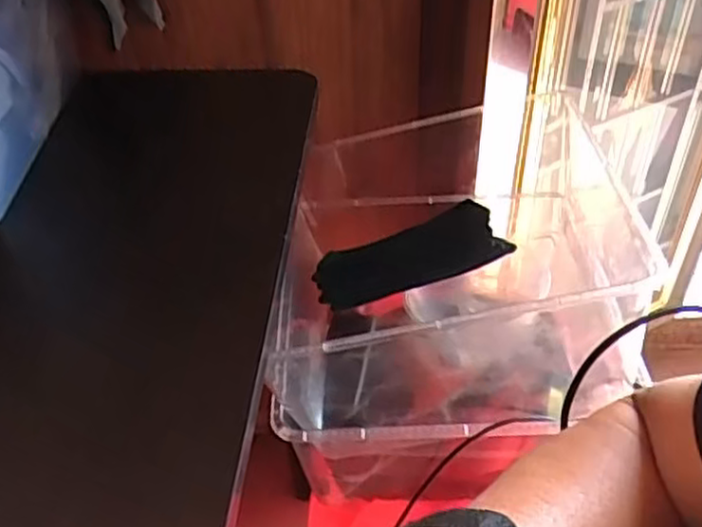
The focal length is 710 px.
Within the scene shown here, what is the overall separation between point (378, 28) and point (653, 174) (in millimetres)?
533

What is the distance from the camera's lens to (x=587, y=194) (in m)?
0.72

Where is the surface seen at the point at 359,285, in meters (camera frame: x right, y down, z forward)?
(0.008, 0.023, 0.721)

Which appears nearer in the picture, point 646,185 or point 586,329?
point 586,329

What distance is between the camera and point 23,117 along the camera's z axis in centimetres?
54.3

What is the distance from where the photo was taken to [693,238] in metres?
1.26

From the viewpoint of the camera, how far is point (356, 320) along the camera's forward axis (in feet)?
2.40

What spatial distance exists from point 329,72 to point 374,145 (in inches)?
3.68

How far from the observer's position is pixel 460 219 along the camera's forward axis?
72.1cm

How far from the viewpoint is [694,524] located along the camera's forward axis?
10.34 inches

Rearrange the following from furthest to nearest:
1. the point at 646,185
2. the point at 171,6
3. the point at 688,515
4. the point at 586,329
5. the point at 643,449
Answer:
the point at 646,185 → the point at 171,6 → the point at 586,329 → the point at 643,449 → the point at 688,515

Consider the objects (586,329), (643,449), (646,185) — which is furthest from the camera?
(646,185)

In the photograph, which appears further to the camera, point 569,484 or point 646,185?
point 646,185

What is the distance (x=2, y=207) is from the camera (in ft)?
1.68

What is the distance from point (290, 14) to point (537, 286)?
37.3cm

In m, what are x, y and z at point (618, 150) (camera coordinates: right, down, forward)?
(0.360, -0.152, 0.950)

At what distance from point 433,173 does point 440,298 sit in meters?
0.13

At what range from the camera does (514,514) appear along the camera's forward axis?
260 mm

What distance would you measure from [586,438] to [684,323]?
45.27 inches

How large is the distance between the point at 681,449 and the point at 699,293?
104.73 inches

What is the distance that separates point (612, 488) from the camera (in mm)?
284

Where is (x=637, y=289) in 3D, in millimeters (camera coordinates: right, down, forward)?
(181, 16, 447)

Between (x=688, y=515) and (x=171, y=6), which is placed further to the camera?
(x=171, y=6)
